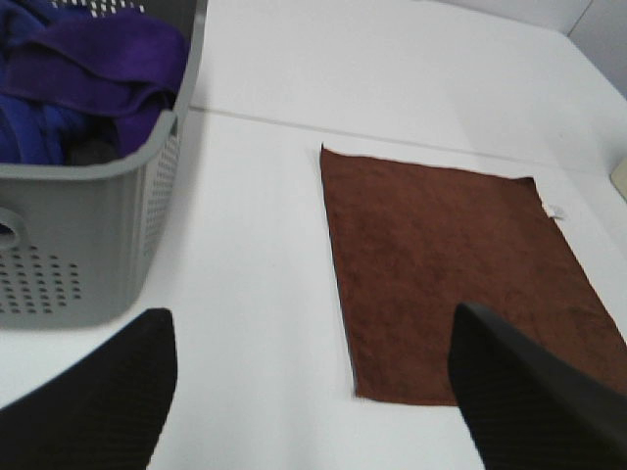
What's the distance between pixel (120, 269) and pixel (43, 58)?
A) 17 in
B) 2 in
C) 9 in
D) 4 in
C
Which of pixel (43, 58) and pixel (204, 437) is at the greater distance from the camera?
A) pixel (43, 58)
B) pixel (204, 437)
A
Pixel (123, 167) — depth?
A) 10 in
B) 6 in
A
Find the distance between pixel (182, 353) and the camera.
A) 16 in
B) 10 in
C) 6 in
A
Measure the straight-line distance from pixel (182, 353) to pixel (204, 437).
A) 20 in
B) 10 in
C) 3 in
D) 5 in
C
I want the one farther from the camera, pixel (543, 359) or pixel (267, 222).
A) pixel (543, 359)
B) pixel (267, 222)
B
